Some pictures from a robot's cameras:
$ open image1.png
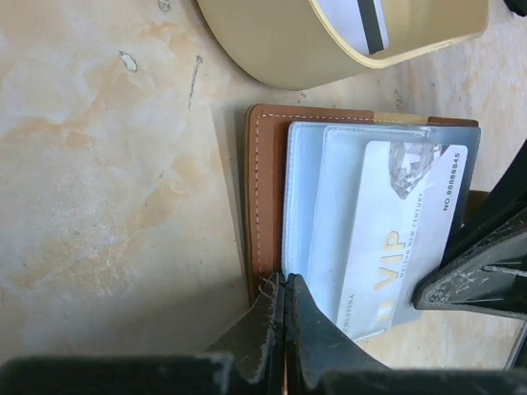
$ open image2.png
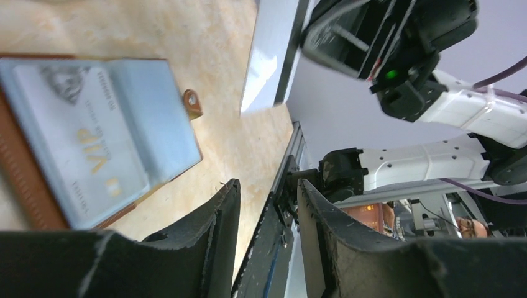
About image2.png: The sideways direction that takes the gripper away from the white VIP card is right.
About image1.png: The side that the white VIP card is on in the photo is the right.
